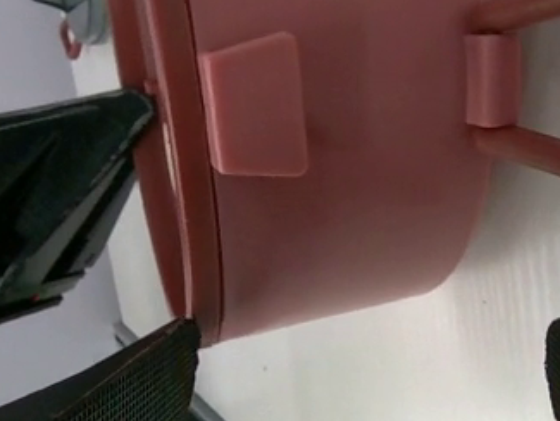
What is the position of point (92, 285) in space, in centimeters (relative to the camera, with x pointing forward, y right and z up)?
(82.7, -21.6, -8.9)

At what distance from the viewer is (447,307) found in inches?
8.34

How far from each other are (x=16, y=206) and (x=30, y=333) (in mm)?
599

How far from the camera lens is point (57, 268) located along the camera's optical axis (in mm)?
277

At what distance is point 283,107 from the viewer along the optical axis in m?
0.125

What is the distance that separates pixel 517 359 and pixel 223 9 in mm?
126

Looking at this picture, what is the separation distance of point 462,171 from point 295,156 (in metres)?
0.042

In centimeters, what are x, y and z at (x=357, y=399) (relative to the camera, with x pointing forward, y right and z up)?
(28.6, 3.3, -8.1)

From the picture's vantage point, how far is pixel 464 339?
206 mm

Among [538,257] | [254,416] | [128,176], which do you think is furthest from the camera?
[254,416]

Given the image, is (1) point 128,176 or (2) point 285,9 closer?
(2) point 285,9

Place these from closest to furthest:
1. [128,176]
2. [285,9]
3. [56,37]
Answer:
[285,9] < [128,176] < [56,37]

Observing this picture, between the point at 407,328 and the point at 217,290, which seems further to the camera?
the point at 407,328

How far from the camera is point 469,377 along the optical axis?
0.682 feet

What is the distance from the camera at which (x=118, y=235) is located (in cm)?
71.5

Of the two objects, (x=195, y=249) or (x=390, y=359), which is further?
(x=390, y=359)

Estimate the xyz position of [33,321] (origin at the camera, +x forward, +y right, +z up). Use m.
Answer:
(0.807, -0.275, -0.127)

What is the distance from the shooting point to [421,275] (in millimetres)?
165

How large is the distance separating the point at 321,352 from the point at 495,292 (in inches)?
5.36

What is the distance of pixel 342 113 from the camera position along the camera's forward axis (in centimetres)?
13.3

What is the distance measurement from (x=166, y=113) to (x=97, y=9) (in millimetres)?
437

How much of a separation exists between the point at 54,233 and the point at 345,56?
15.4 cm

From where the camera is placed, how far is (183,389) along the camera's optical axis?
0.142m
